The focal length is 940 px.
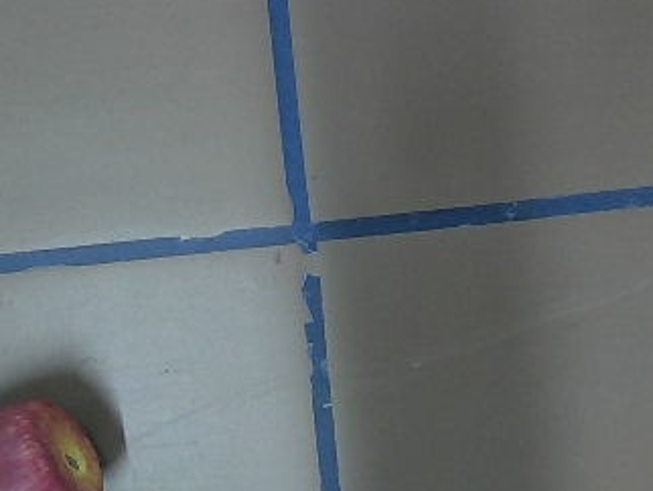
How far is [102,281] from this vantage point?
478 mm

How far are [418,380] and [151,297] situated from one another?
0.478 ft

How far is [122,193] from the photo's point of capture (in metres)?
0.473

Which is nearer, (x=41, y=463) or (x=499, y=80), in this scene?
(x=41, y=463)

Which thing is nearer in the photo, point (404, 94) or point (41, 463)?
point (41, 463)

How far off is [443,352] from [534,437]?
0.067m

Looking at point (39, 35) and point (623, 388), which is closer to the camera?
point (39, 35)

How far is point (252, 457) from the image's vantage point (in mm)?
495

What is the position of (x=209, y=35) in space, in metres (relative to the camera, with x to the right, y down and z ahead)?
(-0.058, -0.103, 0.463)

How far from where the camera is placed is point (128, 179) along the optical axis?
47.2cm

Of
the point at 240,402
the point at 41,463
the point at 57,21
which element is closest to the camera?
the point at 41,463

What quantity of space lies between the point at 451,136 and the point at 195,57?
0.436 feet

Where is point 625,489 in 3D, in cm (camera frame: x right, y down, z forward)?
(15.7, 12.9, 50.5)

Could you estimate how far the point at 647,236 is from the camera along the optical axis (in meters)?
0.486

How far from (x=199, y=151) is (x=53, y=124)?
0.244 feet

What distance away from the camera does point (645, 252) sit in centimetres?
48.7

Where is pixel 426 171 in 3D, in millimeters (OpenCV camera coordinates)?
(50, -37, 477)

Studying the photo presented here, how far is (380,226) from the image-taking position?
18.90 inches

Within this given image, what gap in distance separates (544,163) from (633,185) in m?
0.046

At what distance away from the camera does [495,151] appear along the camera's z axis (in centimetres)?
47.7

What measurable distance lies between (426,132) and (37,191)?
0.199 meters

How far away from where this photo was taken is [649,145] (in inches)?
18.89

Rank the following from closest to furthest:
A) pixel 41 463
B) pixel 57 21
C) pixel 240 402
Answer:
pixel 41 463, pixel 57 21, pixel 240 402
